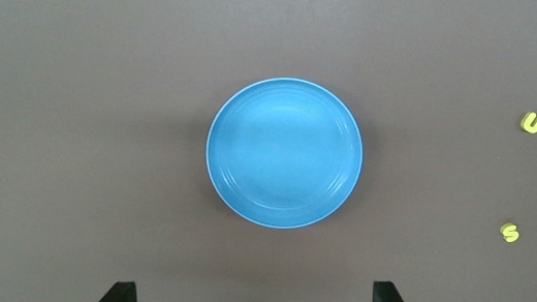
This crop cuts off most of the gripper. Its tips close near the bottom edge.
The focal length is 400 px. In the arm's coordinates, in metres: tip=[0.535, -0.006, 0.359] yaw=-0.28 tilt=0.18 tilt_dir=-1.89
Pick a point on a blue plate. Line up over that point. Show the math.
Blue plate: at (283, 144)
Going straight down, the gripper lands at: (274, 114)
Error right in the picture ≈ 0.011 m
Error up in the picture ≈ -0.039 m
Picture right, in the arm's axes = (cos(yaw), sin(yaw)) = (cos(-0.28), sin(-0.28)) = (0.961, -0.276)
Picture up, in the arm's axes = (-sin(yaw), cos(yaw)) = (0.276, 0.961)
Move = error right * picture right + error up * picture up = 0.011 * (0.961, -0.276) + (-0.039) * (0.276, 0.961) = (0.000, -0.041) m
Target = tip + move = (0.535, -0.006) + (0.000, -0.041) = (0.535, -0.047) m
Distance to move = sqrt(0.000^2 + (-0.041)^2) = 0.041 m
Lined up before moving (within 0.02 m)? 0.041 >= 0.02, so no
